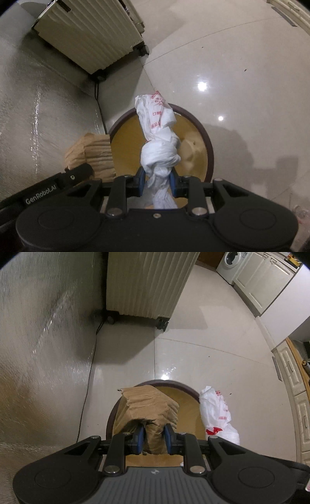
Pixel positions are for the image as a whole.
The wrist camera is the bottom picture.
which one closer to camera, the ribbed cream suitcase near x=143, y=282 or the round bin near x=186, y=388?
The round bin.
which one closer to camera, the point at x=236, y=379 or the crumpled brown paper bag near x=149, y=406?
The crumpled brown paper bag near x=149, y=406.
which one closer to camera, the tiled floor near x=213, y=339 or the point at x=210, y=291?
The tiled floor near x=213, y=339.
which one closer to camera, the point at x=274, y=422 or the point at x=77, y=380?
The point at x=77, y=380.
